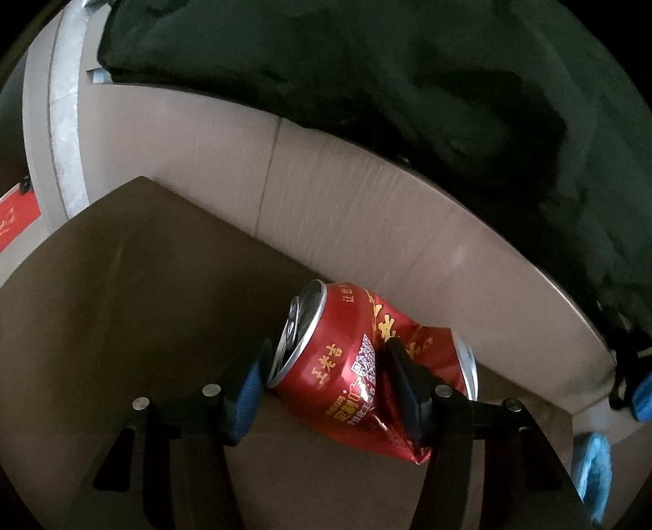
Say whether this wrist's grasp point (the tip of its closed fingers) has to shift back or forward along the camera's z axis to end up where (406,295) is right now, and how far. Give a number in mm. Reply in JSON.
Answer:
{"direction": "forward", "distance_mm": 39}

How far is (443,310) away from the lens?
164mm

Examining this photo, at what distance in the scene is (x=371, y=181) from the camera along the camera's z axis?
13.4 cm

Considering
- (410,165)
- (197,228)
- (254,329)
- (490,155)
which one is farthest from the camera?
(197,228)

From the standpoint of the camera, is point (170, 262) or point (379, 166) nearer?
point (379, 166)

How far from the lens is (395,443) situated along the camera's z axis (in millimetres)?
83

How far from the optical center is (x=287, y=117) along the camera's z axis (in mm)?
122

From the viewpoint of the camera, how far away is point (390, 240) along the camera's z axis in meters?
0.151

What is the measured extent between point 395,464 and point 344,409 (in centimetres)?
7.2

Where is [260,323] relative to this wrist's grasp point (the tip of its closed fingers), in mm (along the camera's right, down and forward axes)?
(-39, -6, 14)

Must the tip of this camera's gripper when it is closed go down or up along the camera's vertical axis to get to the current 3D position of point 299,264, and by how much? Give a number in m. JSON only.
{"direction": "up", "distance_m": 0.043}

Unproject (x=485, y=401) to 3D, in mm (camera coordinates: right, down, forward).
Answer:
(125, 99, 150)

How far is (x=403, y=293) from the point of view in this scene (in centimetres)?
17.0

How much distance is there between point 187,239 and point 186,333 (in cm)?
7.7

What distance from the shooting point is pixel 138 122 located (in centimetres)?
17.0

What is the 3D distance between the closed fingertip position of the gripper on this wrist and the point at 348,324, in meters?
0.046

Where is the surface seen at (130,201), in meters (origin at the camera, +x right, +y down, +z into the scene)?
(-0.178, -0.067, 0.168)

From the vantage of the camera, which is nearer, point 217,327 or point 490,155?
point 490,155

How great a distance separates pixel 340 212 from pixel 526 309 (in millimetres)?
146

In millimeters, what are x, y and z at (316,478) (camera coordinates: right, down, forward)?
(-5, 100, 94)

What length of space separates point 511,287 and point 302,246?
0.150 metres

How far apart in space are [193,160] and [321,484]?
0.242m

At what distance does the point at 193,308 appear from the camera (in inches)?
5.29

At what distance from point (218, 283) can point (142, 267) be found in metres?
0.058

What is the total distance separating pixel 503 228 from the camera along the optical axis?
4.44 inches

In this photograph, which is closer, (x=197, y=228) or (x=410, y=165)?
(x=410, y=165)

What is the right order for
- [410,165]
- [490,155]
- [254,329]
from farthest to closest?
[254,329] → [410,165] → [490,155]
